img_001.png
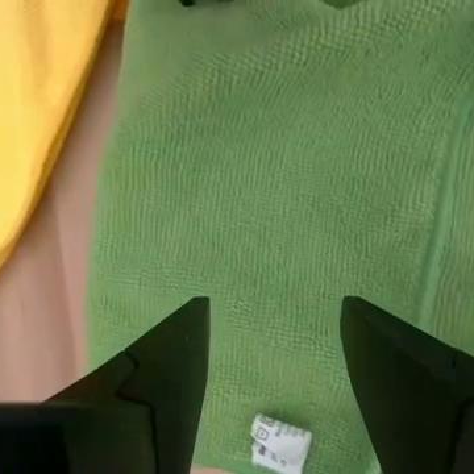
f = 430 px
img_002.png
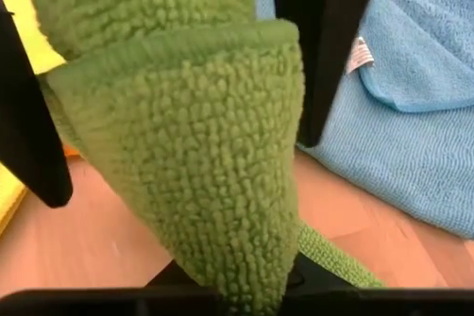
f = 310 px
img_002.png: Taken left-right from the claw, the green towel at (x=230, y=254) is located 0.6 cm left.
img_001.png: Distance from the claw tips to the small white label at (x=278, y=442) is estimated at 8.3 cm.
